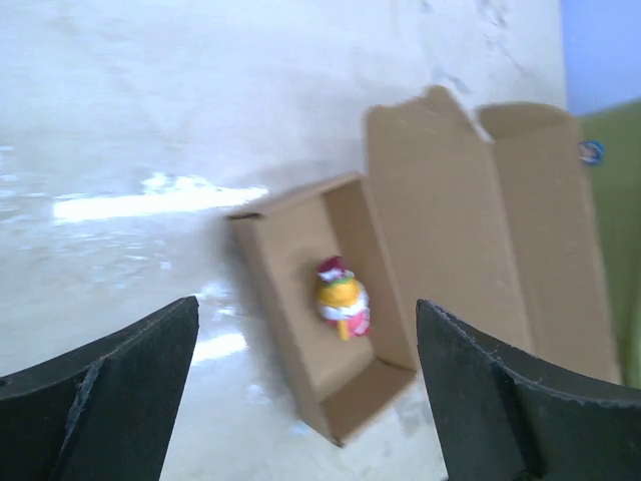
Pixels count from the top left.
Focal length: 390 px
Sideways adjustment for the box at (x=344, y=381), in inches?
Right by 0.9 inches
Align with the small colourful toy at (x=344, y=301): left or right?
Right
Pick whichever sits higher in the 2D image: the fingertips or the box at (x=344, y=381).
The fingertips
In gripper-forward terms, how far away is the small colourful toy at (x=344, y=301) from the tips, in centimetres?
8.7 centimetres
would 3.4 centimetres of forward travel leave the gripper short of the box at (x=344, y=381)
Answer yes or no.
Yes
